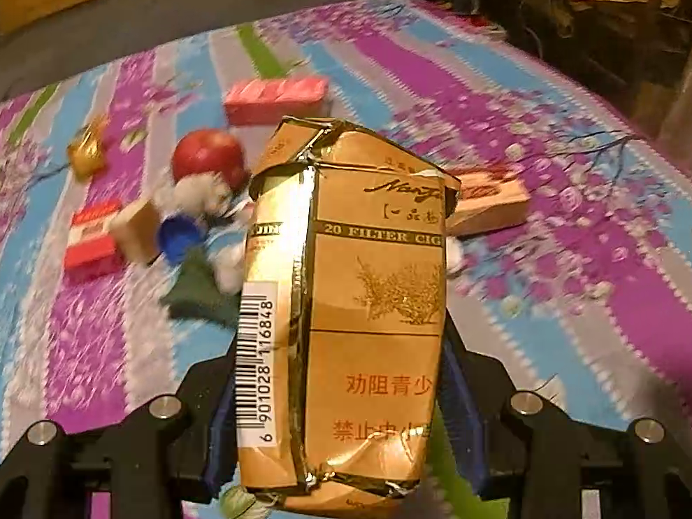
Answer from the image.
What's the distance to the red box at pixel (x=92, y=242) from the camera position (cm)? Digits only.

34.2

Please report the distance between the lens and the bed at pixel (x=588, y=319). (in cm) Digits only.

28.4

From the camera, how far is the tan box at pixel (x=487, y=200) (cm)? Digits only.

35.0

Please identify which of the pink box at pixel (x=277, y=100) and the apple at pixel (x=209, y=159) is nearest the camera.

apple

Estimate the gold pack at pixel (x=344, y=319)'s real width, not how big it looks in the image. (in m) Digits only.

0.044

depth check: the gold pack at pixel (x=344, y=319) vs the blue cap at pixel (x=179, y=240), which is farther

blue cap

